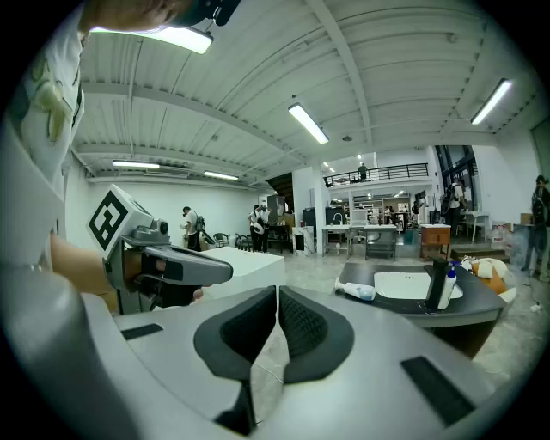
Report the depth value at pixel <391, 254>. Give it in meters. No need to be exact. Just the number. 2.7
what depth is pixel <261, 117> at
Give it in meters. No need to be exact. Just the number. 2.1
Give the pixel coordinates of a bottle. <356, 293>
